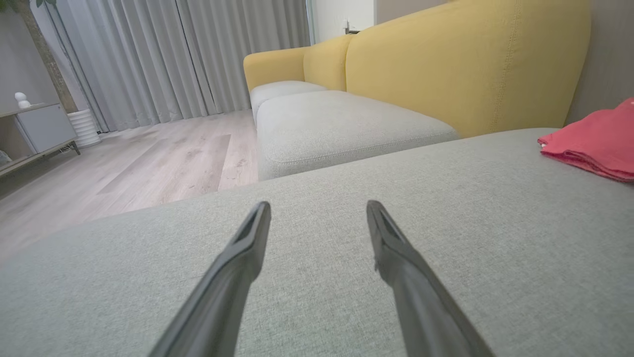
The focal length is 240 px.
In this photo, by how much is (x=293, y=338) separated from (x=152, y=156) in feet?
7.076

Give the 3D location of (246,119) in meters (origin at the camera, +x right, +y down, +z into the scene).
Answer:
(-0.800, -0.786, 2.740)

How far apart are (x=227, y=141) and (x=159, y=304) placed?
200.2 centimetres

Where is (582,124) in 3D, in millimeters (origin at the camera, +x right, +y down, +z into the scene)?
(388, -93, 331)

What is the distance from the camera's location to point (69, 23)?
254.6cm

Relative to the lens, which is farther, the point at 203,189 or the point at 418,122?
the point at 203,189

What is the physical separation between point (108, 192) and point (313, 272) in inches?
65.48

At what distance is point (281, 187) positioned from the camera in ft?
1.171

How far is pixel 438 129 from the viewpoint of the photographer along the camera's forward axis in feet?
2.112

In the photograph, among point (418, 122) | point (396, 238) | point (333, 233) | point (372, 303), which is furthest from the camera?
point (418, 122)

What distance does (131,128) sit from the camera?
3090 millimetres

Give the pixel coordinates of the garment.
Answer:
[594, 139]

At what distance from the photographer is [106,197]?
1.296 metres

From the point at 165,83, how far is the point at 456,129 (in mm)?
3524

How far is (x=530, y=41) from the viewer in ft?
1.777

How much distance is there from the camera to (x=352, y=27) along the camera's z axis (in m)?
1.945

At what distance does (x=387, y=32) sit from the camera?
1039 mm

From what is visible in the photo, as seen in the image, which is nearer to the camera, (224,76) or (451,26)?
(451,26)

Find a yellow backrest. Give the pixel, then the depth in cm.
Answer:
[470,64], 65.0 cm
